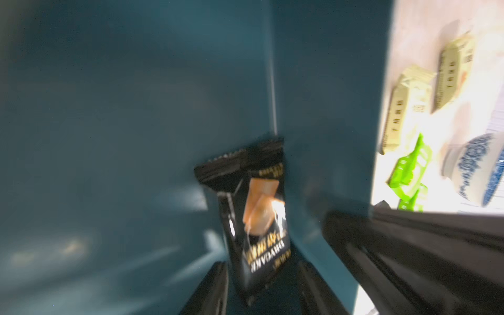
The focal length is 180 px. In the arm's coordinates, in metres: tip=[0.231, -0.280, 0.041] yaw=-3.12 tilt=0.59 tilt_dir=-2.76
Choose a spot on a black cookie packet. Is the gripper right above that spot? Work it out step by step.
Black cookie packet: at (244, 175)
Spot straight below the gripper: (242, 246)
Error right in the picture ~ 0.004 m
Error up in the picture ~ 0.041 m
Picture right, in the arm's axes = (cos(yaw), sin(yaw)) = (cos(-3.12), sin(-3.12)) = (-1.000, -0.022)
Picture up, in the arm's axes = (-sin(yaw), cos(yaw)) = (0.022, -1.000)
Move = error right * picture right + error up * picture up = 0.004 * (-1.000, -0.022) + 0.041 * (0.022, -1.000) = (-0.003, -0.041) m
Target = tip + move = (0.231, -0.280) + (-0.003, -0.041) = (0.228, -0.321) m
Length of the move = sqrt((-0.003)**2 + (-0.041)**2) = 0.041 m
Lined up (within 0.02 m)? 0.041 >= 0.02, so no
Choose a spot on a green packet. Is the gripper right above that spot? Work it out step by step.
Green packet: at (412, 164)
Spot straight below the gripper: (242, 246)
Error right in the picture ~ 0.220 m
Error up in the picture ~ 0.018 m
Picture right, in the arm's axes = (cos(yaw), sin(yaw)) = (cos(-3.12), sin(-3.12)) = (-1.000, -0.022)
Picture up, in the arm's axes = (-sin(yaw), cos(yaw)) = (0.022, -1.000)
Move = error right * picture right + error up * picture up = 0.220 * (-1.000, -0.022) + 0.018 * (0.022, -1.000) = (-0.220, -0.023) m
Target = tip + move = (0.231, -0.280) + (-0.220, -0.023) = (0.011, -0.303) m
Length of the move = sqrt((-0.220)**2 + (-0.023)**2) = 0.221 m
Lined up (within 0.02 m)? 0.221 >= 0.02, so no
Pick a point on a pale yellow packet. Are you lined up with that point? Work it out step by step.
Pale yellow packet: at (408, 109)
Spot straight below the gripper: (242, 246)
Error right in the picture ~ 0.185 m
Error up in the picture ~ 0.076 m
Picture right, in the arm's axes = (cos(yaw), sin(yaw)) = (cos(-3.12), sin(-3.12)) = (-1.000, -0.022)
Picture up, in the arm's axes = (-sin(yaw), cos(yaw)) = (0.022, -1.000)
Move = error right * picture right + error up * picture up = 0.185 * (-1.000, -0.022) + 0.076 * (0.022, -1.000) = (-0.183, -0.080) m
Target = tip + move = (0.231, -0.280) + (-0.183, -0.080) = (0.048, -0.360) m
Length of the move = sqrt((-0.183)**2 + (-0.080)**2) = 0.200 m
Lined up (within 0.02 m)? 0.200 >= 0.02, so no
